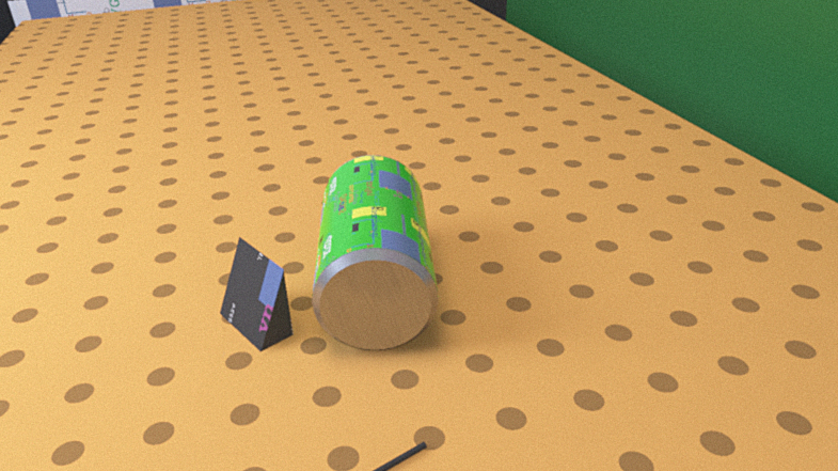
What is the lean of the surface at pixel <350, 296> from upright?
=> 0°.
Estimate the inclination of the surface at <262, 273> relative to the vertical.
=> 26°.
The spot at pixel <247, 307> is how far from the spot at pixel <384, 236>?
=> 96 millimeters.
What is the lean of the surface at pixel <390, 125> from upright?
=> 90°.
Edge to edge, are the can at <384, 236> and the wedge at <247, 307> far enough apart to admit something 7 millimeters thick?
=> Yes.
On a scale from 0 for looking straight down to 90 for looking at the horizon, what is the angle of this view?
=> 59°.
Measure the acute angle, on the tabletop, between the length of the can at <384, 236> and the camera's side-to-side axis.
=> 86°.
